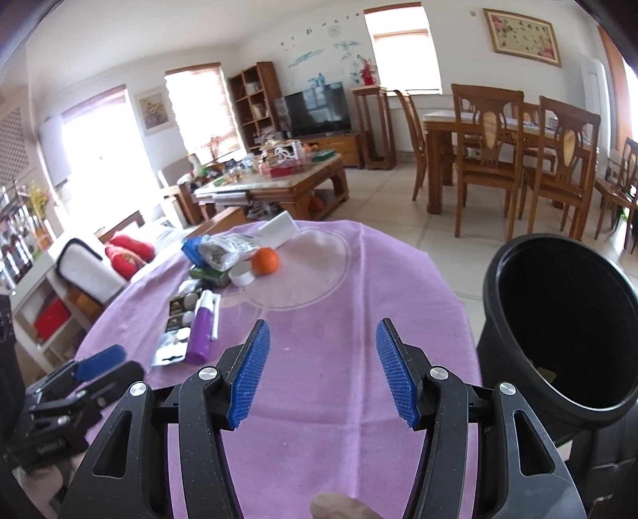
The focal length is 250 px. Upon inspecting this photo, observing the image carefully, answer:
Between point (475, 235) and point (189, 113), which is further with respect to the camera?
point (189, 113)

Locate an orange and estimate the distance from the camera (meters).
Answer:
[265, 260], 0.309 meters

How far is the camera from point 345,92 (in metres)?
2.772

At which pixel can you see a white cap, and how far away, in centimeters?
(241,276), 30.5 centimeters

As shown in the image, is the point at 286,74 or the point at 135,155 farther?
the point at 286,74

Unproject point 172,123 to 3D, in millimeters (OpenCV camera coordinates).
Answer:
(-2155, -2087, 2697)

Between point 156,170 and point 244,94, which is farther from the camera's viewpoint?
point 244,94

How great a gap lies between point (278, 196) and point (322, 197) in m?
0.551

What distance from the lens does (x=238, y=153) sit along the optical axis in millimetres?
3752

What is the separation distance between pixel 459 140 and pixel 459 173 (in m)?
0.212

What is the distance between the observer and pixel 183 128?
2864 millimetres

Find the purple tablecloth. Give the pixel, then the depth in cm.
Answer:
(359,280), 26.7 cm

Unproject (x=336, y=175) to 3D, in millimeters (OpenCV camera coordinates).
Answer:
(149, -805, 2072)

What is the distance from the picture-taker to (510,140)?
984 mm

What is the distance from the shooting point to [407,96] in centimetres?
159.0

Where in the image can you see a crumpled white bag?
(225, 250)

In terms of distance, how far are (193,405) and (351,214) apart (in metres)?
2.018

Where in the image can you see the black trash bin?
(558, 319)

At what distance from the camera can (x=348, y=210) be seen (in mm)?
2068

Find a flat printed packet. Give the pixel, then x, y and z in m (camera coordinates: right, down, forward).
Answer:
(178, 331), at (-0.165, 0.076, 0.248)

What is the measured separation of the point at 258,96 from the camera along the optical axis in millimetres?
3233

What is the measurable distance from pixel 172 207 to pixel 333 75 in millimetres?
2825

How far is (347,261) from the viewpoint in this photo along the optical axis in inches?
11.79
